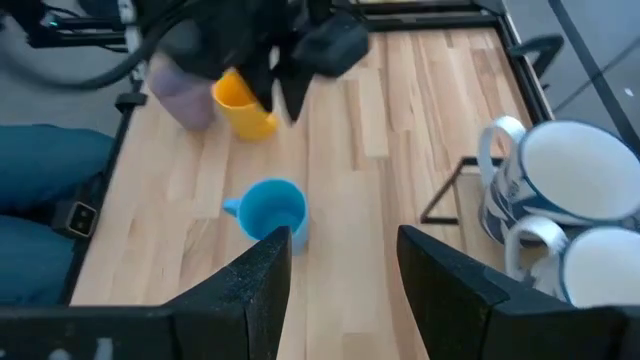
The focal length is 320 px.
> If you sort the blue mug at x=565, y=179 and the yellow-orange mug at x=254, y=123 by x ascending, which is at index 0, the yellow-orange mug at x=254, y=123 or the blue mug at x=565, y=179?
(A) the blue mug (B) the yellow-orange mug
B
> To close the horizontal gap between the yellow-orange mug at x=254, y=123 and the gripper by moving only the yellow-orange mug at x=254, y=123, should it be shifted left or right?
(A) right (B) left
A
